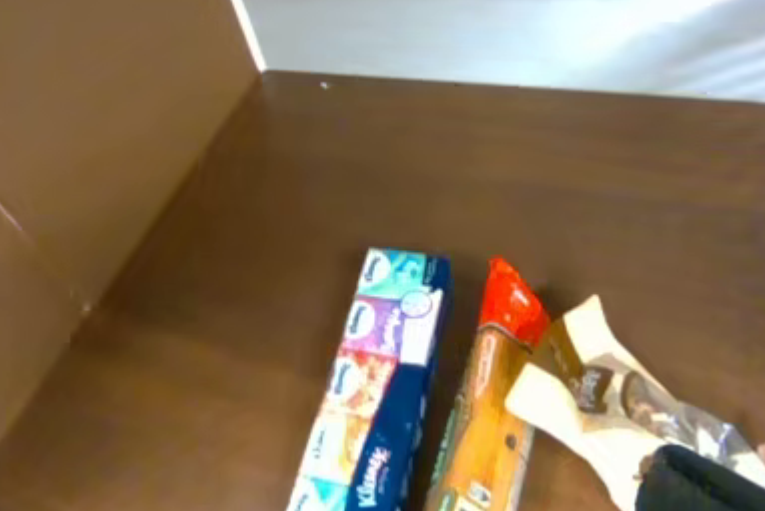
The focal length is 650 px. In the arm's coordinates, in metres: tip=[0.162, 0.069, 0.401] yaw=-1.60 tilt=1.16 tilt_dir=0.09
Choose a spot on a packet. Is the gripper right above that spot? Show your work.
Packet: pixel (475, 491)
Spot straight below the gripper: below the image
Error right in the image: about 0.014 m
Error up in the image: about 0.120 m
Image right, in the arm's axes = (cos(yaw), sin(yaw)) = (cos(-1.60), sin(-1.60)) = (-0.029, -1.000)
Image up, in the arm's axes = (-sin(yaw), cos(yaw)) = (1.000, -0.029)
Move = error right * image right + error up * image up = 0.014 * (-0.029, -1.000) + 0.120 * (1.000, -0.029) = (0.120, -0.017) m
Goal = tip + move = (0.162, 0.069) + (0.120, -0.017) = (0.282, 0.052) m
Length of the move = sqrt(0.120^2 + (-0.017)^2) = 0.121 m
Lined up (within 0.02 m)? 0.121 >= 0.02, so no
